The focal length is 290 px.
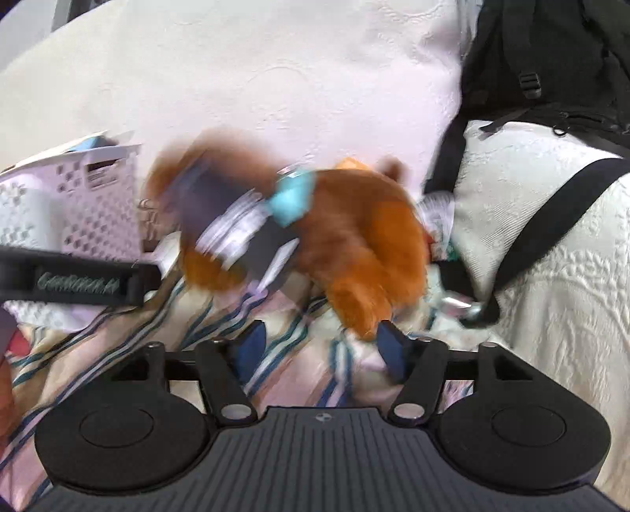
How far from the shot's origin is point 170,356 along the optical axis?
0.268 ft

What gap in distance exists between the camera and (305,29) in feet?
1.151

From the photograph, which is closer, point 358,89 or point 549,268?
point 549,268

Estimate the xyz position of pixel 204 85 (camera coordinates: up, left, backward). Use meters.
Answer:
(0.289, 0.187, -0.382)

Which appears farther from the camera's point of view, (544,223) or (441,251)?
(441,251)

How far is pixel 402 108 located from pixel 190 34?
382 mm

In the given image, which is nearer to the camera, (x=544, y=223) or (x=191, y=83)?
(x=544, y=223)

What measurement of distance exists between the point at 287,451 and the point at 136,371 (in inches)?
2.26

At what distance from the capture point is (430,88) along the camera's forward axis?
0.381 m

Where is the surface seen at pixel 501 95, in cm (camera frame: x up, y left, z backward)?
(27.5, -29.2, -35.5)

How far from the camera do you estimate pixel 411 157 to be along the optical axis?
16.06 inches

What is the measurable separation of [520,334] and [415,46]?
435 mm

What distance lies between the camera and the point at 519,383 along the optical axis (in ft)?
0.197

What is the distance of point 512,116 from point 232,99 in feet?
1.379

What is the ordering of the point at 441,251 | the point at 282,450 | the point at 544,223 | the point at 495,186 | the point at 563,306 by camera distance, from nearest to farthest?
the point at 282,450 < the point at 563,306 < the point at 544,223 < the point at 495,186 < the point at 441,251

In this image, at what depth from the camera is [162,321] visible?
10.16 inches

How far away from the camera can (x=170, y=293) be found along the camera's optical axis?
29.2 cm

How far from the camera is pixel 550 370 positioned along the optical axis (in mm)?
150

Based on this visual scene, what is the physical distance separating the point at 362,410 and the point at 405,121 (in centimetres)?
43.1

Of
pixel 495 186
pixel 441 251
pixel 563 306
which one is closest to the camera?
pixel 563 306

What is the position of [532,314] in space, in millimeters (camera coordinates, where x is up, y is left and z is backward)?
(-38, -164, -185)

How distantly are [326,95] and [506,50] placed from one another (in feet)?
1.083

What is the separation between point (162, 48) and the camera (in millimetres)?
360
